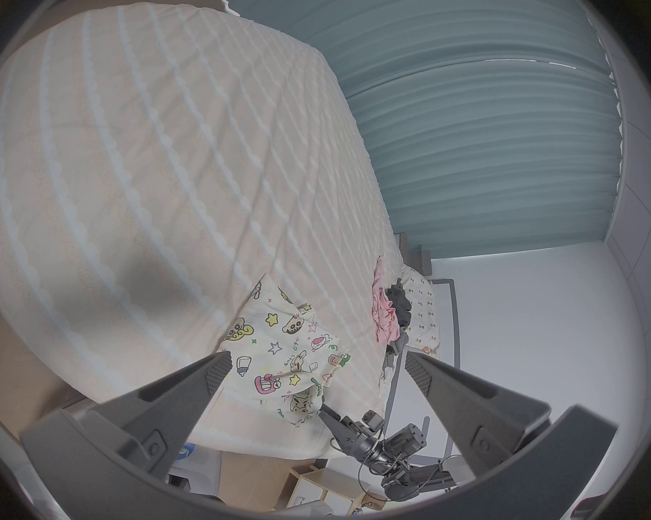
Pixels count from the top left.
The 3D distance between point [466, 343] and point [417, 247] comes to 110.7 cm.
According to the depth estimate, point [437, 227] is 160.2 cm from the camera.
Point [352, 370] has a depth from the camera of 60.1 cm.
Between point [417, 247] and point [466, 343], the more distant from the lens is point [417, 247].
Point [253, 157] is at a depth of 32.5 cm.
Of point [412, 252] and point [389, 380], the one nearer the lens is point [389, 380].
